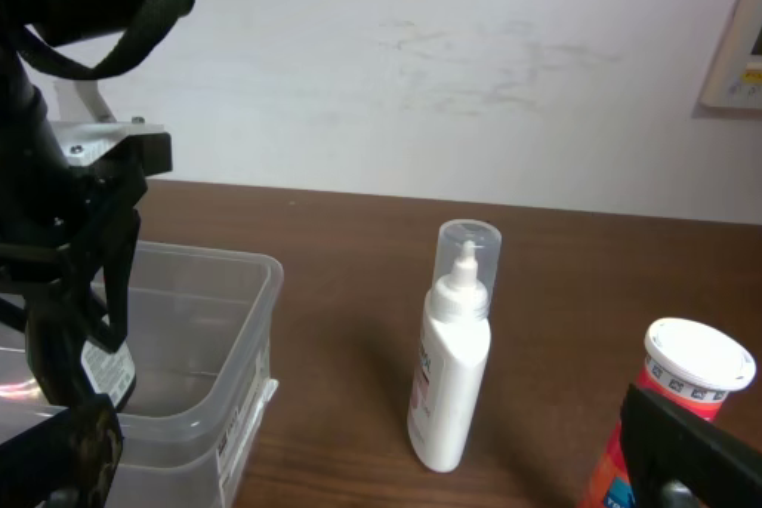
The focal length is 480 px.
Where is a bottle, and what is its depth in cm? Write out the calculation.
Position in the image: (454, 332)
Endpoints: (420, 351), (486, 360)
Apparent span = sqrt((486 - 420)**2 + (360 - 351)**2) = 67 px
Physical span ~ 3.4 cm
Depth = focal length * physical span / apparent span = 480 * 3.4 / 67 = 24.4 cm
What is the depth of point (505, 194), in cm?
61.9
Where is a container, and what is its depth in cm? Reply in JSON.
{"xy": [201, 291], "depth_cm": 30.0}
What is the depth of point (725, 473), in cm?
6.6
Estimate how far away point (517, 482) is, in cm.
27.4
